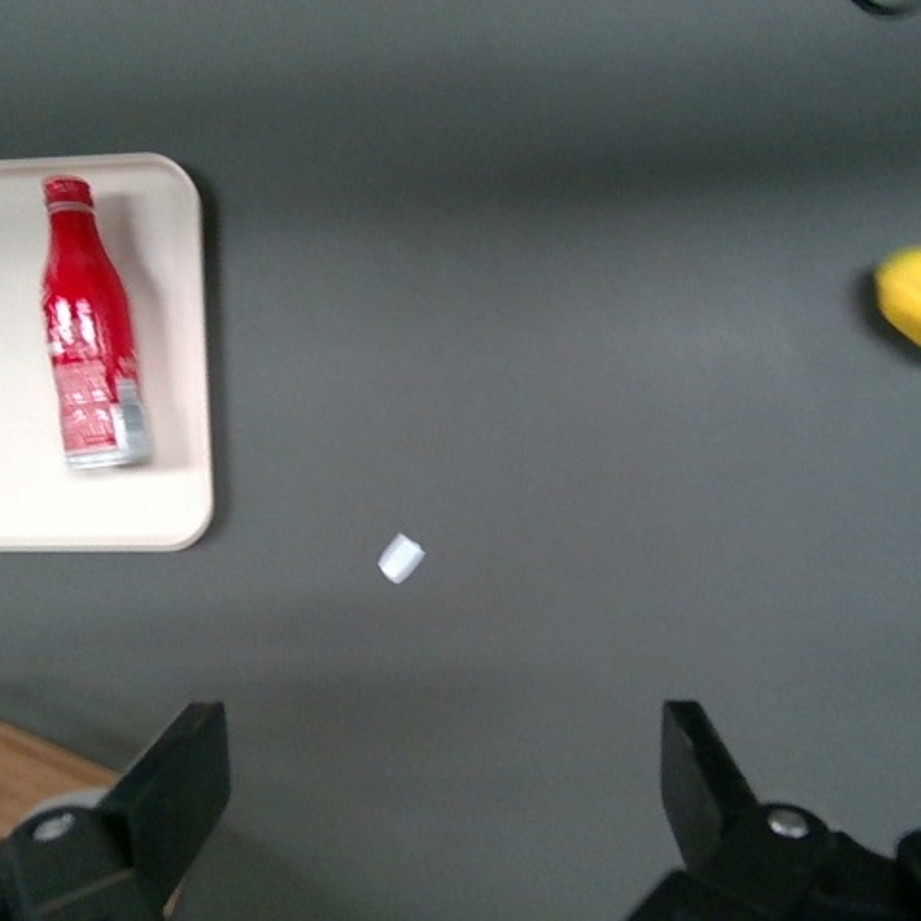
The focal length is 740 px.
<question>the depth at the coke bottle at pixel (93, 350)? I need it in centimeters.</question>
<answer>Somewhere near 48.3 cm.</answer>
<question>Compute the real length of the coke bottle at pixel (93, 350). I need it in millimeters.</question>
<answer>Roughly 191 mm.</answer>
